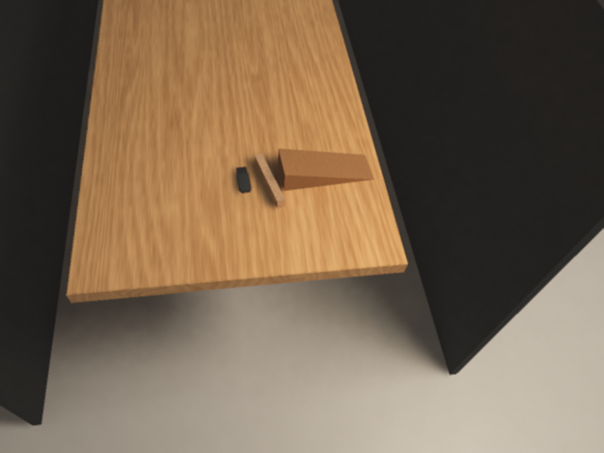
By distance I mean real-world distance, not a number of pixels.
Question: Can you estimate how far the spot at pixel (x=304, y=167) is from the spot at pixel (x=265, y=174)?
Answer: 66mm.

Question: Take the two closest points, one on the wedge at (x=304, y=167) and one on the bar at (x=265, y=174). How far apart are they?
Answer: 11mm.

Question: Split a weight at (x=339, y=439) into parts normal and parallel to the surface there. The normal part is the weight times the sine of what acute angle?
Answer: 90 degrees.

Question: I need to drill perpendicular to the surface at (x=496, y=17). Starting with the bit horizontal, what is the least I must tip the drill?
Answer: 0 degrees.

